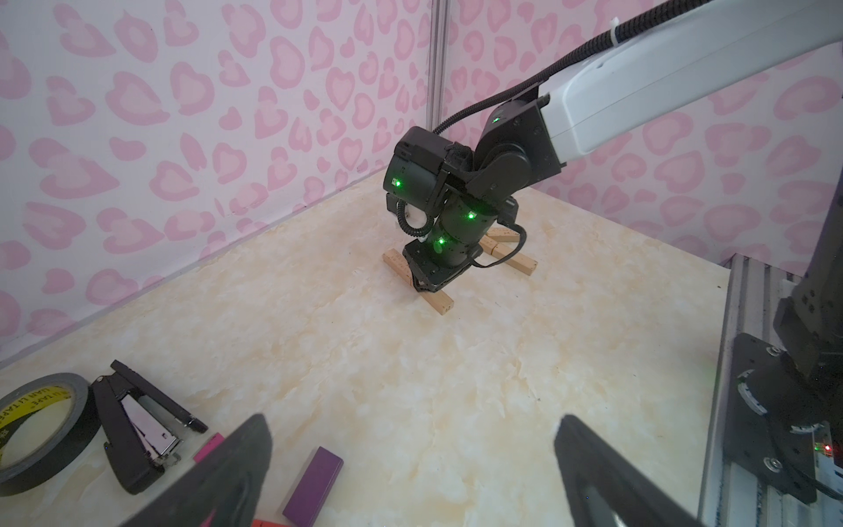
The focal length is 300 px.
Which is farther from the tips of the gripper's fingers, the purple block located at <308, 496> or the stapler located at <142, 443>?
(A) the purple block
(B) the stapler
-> B
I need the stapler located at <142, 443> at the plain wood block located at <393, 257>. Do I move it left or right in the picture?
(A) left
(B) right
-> B
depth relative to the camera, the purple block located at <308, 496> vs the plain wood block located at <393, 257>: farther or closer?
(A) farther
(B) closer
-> B
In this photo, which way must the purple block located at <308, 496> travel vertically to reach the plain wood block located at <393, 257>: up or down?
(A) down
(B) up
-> B
